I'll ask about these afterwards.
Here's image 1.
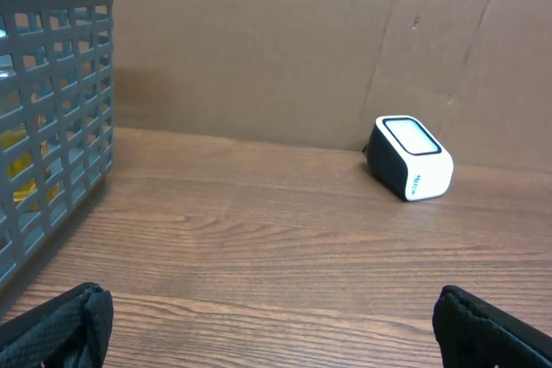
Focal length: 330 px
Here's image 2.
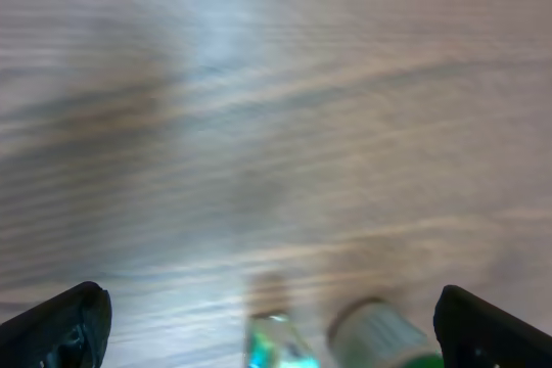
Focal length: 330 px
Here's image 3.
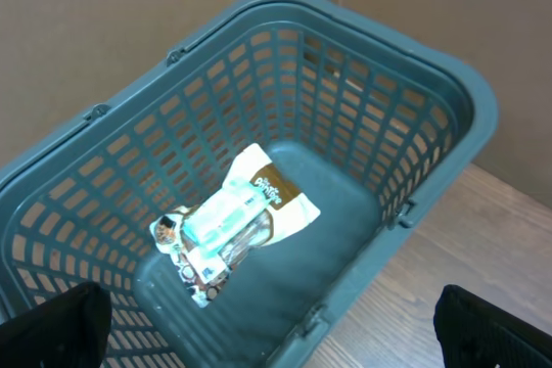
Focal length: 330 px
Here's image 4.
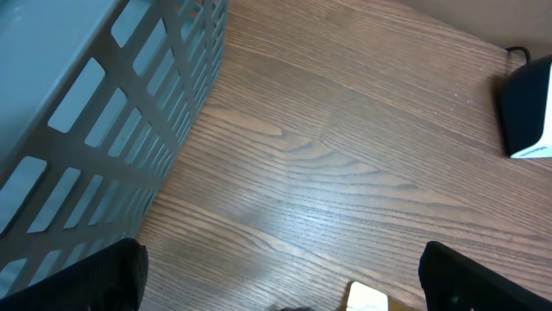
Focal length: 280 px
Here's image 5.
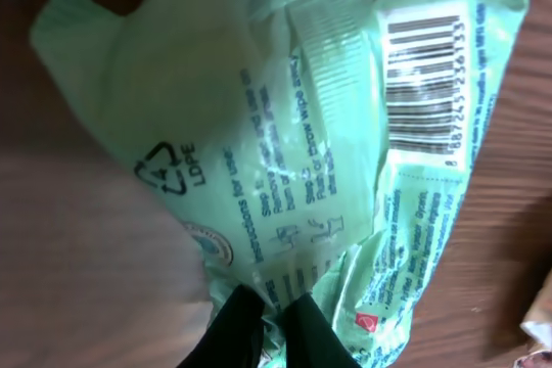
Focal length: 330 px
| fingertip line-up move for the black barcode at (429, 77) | Right by 0.042 m and up by 0.060 m. |
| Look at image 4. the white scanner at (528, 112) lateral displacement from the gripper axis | Right by 0.314 m. |
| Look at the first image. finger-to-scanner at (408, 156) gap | 0.428 m. |
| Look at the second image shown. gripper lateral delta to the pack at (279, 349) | Right by 0.010 m. |
